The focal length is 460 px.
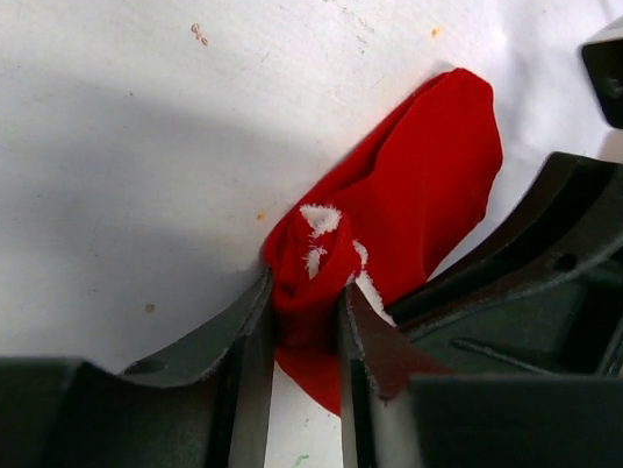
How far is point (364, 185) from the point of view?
0.16 meters

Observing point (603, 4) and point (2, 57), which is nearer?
point (2, 57)

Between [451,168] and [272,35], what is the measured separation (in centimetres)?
10.5

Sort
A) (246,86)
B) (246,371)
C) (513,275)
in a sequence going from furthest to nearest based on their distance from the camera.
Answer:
1. (513,275)
2. (246,86)
3. (246,371)

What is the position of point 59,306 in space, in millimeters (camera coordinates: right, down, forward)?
(-62, 18, 113)

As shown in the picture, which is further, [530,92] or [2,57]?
[530,92]

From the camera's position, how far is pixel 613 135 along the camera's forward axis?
0.19 m

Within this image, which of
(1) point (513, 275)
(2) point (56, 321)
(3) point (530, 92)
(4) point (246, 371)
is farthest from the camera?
(3) point (530, 92)

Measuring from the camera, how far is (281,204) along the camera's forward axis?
0.15m

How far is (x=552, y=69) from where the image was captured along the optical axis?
0.26m

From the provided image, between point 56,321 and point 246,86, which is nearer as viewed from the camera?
point 56,321

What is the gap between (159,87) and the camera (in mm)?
117

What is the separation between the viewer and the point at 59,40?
0.10m

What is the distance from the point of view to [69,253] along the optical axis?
11.2cm

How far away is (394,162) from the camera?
17.4cm

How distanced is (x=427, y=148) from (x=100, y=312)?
137 mm

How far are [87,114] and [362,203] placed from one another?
0.09 metres

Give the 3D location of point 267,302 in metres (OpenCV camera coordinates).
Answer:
(-0.011, 0.018, 0.120)

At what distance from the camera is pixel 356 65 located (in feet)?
0.53

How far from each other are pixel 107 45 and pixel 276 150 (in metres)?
0.06

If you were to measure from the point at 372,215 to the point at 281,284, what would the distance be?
1.78 inches

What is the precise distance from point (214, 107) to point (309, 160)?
0.130 feet

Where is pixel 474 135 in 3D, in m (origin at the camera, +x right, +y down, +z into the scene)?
(0.076, -0.046, 0.209)
